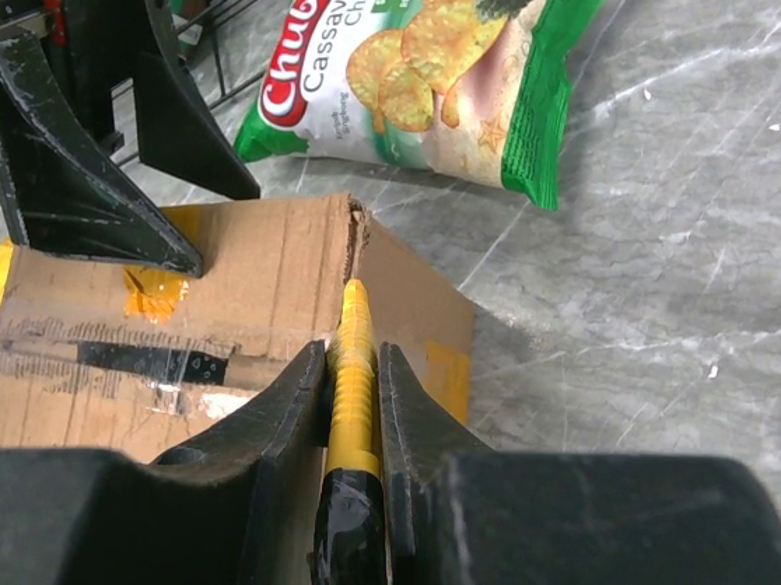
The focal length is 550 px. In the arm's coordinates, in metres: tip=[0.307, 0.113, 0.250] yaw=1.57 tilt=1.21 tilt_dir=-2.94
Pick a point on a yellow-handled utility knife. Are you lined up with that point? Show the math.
Yellow-handled utility knife: at (356, 322)
Going straight down, the gripper lands at: (538, 409)
Error right in the image: about 0.001 m
Error up in the image: about 0.009 m
Image right, in the arm's axes = (cos(yaw), sin(yaw)) = (cos(1.57), sin(1.57)) = (0.001, 1.000)
Image up, in the arm's axes = (-sin(yaw), cos(yaw)) = (-1.000, 0.001)
Move = error right * image right + error up * image up = 0.001 * (0.001, 1.000) + 0.009 * (-1.000, 0.001) = (-0.009, 0.001) m
New position = tip + move = (0.307, 0.113) + (-0.009, 0.001) = (0.298, 0.114) m
Distance to move = sqrt((-0.009)^2 + 0.001^2) = 0.009 m
Lined up (within 0.02 m)? 0.009 < 0.02, so yes
